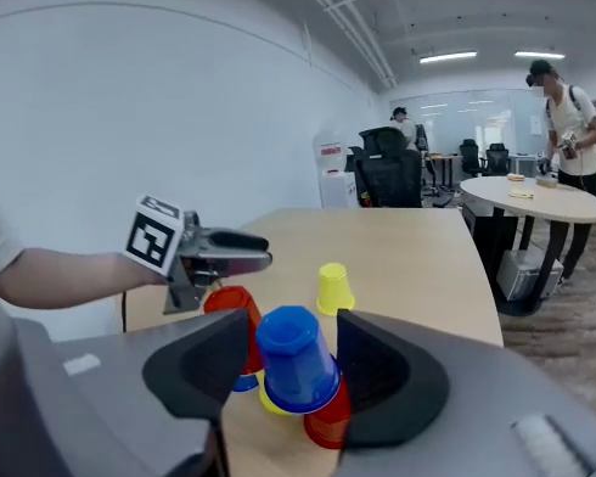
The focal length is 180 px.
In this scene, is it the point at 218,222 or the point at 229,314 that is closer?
the point at 229,314

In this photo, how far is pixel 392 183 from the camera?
42.93 inches

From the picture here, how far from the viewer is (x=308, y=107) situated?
5.132 feet

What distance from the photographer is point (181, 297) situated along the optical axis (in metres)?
0.23

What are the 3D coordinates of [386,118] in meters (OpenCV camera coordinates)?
(2.433, -3.187, 4.100)

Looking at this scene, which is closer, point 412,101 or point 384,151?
point 384,151

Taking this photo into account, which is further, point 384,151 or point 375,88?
point 375,88

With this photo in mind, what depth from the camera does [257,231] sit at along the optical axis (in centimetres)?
85.0

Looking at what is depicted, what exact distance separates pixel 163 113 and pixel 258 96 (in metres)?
0.72

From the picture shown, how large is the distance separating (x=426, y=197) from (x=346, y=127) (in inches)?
89.79

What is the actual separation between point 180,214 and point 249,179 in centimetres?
99.5

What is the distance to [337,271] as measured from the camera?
320 mm

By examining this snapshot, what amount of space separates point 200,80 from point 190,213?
1.06 meters

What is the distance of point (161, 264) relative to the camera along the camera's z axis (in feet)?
0.61

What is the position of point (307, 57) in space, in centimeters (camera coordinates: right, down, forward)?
(11.9, -196.5, 146.4)

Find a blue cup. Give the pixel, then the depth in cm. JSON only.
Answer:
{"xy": [296, 358], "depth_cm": 12.0}

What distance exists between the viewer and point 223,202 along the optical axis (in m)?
0.99

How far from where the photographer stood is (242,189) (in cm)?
109.4
